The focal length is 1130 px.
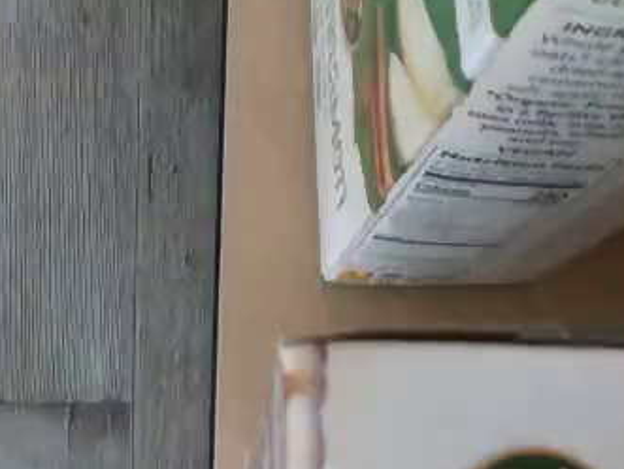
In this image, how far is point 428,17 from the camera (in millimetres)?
205

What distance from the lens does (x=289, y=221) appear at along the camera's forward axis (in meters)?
0.337

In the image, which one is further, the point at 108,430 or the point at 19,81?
the point at 19,81

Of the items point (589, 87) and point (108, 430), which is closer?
point (589, 87)

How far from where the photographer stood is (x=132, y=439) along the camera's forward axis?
0.391 m

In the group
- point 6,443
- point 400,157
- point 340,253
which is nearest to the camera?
point 400,157

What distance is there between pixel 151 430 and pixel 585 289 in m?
0.156

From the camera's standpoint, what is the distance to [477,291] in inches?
13.19

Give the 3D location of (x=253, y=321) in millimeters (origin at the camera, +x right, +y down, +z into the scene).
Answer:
(-17, 25, 328)

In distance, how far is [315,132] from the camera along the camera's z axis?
1.092ft

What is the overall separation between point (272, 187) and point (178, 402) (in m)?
0.100

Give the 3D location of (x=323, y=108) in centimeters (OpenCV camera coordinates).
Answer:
(0.3, -3.4, 31.5)

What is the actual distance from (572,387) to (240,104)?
231 mm

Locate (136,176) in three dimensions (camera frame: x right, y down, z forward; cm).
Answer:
(-6.5, -2.2, 41.8)

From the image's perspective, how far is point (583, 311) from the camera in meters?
0.337

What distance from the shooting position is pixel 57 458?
1.269 ft

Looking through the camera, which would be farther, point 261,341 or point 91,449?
point 91,449

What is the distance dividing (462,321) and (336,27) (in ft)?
0.313

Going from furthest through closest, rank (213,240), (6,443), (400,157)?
(213,240) → (6,443) → (400,157)

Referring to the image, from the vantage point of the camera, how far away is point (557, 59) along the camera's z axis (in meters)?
0.174

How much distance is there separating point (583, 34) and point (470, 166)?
0.189 ft

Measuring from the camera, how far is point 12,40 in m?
0.427

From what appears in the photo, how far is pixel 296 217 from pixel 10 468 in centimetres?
14.0
